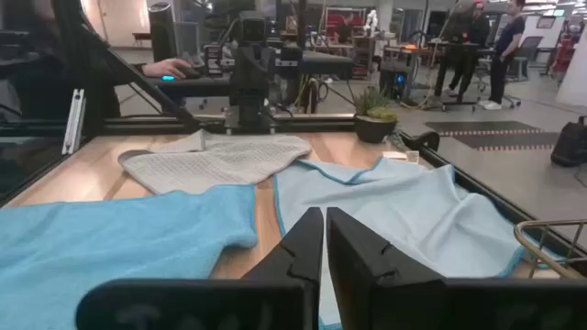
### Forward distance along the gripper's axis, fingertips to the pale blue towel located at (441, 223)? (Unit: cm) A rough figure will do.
27 cm in the pointing direction.

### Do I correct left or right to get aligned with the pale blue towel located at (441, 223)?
For the pale blue towel located at (441, 223), it's right.

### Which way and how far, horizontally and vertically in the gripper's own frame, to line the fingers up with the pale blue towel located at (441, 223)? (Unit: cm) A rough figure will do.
To center the pale blue towel located at (441, 223) on the tool axis, the gripper moves 19 cm right and 16 cm down.

